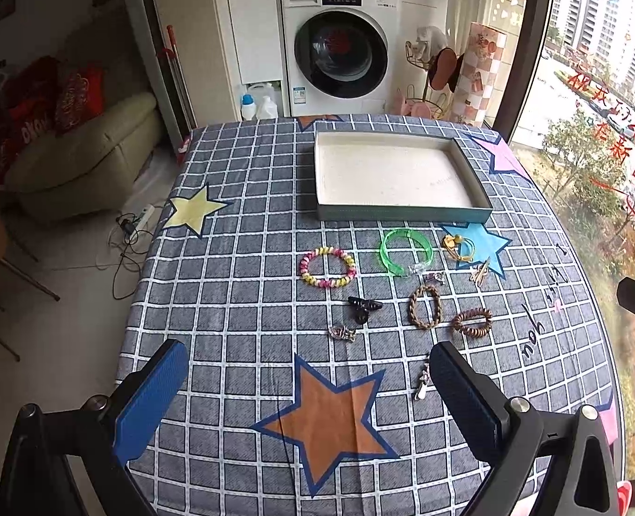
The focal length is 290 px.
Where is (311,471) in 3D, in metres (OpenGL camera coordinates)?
(-0.004, -0.225, -0.242)

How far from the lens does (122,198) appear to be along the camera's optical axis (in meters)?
1.054

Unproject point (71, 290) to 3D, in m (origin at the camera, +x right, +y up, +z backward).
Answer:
(-1.139, -0.150, -0.967)

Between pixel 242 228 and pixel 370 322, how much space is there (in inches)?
9.15

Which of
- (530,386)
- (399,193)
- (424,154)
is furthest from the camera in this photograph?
(424,154)

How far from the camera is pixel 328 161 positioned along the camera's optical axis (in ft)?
1.677

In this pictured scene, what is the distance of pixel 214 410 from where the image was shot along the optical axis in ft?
0.914

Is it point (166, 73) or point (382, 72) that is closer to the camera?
point (166, 73)

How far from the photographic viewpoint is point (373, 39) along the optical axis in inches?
40.20

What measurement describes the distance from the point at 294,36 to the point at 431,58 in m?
0.692

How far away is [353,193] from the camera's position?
1.504 feet

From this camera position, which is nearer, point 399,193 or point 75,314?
point 399,193

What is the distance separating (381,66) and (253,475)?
1469 millimetres

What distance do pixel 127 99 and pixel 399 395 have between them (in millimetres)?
1444

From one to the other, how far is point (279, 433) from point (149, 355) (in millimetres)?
195

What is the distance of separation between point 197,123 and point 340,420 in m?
1.353

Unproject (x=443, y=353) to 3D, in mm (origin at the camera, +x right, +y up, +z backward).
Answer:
(47, -36, -96)

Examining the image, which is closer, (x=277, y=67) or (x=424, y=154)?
(x=424, y=154)

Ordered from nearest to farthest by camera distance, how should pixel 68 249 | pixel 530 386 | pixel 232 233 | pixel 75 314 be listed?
pixel 530 386 → pixel 232 233 → pixel 75 314 → pixel 68 249

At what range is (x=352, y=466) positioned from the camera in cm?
24.6

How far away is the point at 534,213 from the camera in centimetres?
44.6

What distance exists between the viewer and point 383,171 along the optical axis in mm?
490

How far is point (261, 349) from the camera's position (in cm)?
32.1
